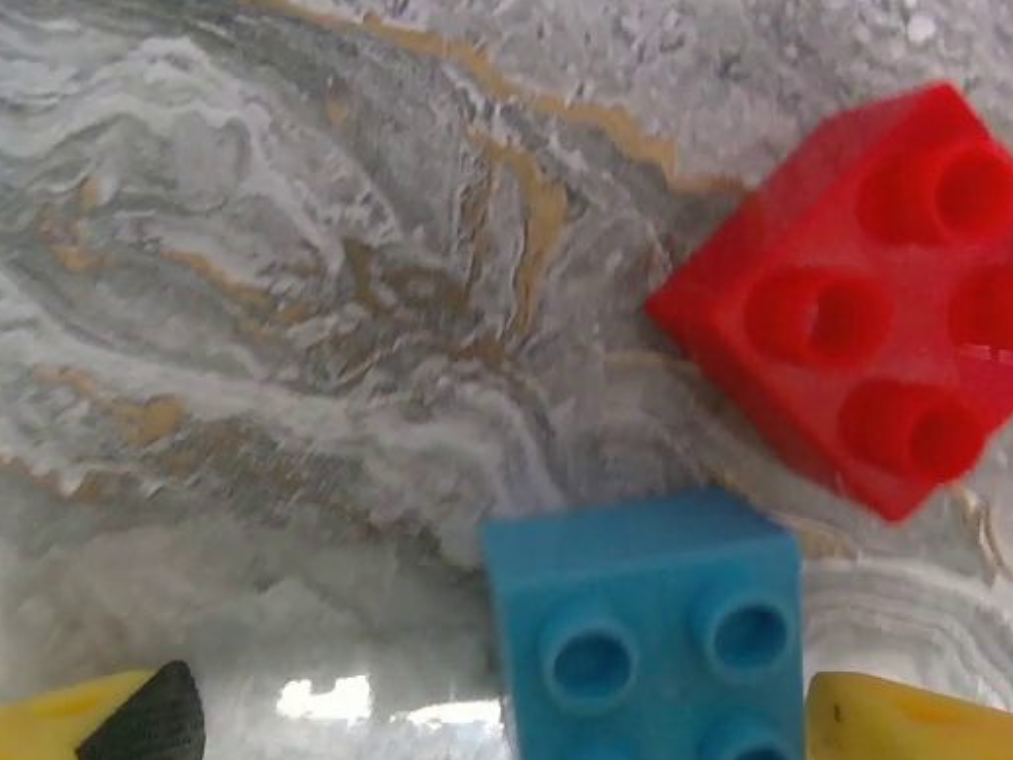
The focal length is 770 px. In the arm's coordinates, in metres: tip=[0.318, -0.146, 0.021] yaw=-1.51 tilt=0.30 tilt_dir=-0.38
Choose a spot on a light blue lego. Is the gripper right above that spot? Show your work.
Light blue lego: at (650, 615)
Spot straight below the gripper: (493, 715)
Offset right in the image ≈ 0.014 m
Offset up in the image ≈ 0.018 m
Image right, in the arm's axes = (cos(yaw), sin(yaw)) = (cos(-1.51), sin(-1.51)) = (0.061, -0.998)
Image up, in the arm's axes = (-sin(yaw), cos(yaw)) = (0.998, 0.061)
Move = offset right × image right + offset up × image up = 0.014 × (0.061, -0.998) + 0.018 × (0.998, 0.061) = (0.019, -0.013) m
Target = tip + move = (0.318, -0.146) + (0.019, -0.013) = (0.337, -0.159) m
Length of the move = √(0.019² + (-0.013)²) = 0.023 m
Lined up (within 0.02 m)? 0.023 ≥ 0.02, so no
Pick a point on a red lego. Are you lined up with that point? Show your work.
Red lego: at (894, 295)
Spot straight below the gripper: (493, 715)
Offset right in the image ≈ 0.037 m
Offset up in the image ≈ 0.050 m
Image right, in the arm's axes = (cos(yaw), sin(yaw)) = (cos(-1.51), sin(-1.51)) = (0.061, -0.998)
Image up, in the arm's axes = (-sin(yaw), cos(yaw)) = (0.998, 0.061)
Move = offset right × image right + offset up × image up = 0.037 × (0.061, -0.998) + 0.050 × (0.998, 0.061) = (0.052, -0.034) m
Target = tip + move = (0.318, -0.146) + (0.052, -0.034) = (0.370, -0.180) m
Length of the move = √(0.052² + (-0.034)²) = 0.062 m
Lined up (within 0.02 m)? 0.062 ≥ 0.02, so no
